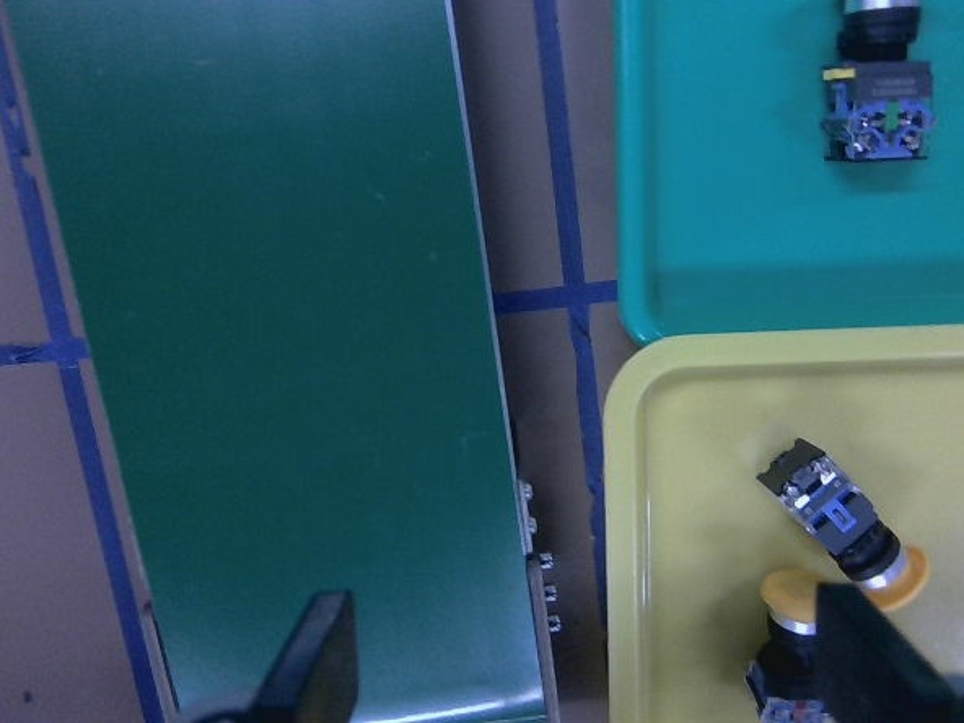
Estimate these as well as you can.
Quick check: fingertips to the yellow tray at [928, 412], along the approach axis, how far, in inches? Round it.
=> The fingertips would draw even with the yellow tray at [928, 412] after a forward move of 8 in.
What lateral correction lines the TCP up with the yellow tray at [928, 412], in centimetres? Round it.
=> In the left-right direction, the yellow tray at [928, 412] is displaced from the claw by 18 cm right.
